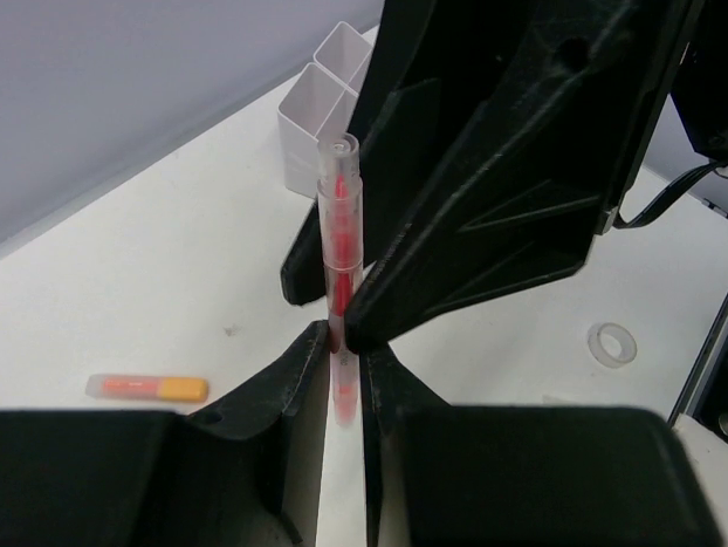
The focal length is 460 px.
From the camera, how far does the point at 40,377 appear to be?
464 mm

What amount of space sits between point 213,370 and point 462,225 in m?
0.436

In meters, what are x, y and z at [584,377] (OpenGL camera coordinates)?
(0.258, -0.122, -0.530)

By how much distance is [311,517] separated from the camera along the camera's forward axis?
101 millimetres

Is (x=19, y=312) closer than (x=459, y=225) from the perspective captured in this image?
No

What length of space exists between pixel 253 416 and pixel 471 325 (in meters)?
0.497

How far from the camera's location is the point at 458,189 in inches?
4.10

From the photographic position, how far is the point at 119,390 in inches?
17.96

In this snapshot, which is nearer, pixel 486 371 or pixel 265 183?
pixel 486 371

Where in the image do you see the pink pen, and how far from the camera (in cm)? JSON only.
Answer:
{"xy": [341, 246], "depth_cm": 11.8}

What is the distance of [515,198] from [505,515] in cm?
10.4

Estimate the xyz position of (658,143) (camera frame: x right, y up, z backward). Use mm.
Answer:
(474, 209, -733)

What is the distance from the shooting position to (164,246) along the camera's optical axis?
556mm

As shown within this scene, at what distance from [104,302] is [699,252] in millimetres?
782

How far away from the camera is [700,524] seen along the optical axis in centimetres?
2.9

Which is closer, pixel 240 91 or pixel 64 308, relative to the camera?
pixel 64 308

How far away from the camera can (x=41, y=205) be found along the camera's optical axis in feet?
1.851

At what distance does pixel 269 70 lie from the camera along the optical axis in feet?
2.394
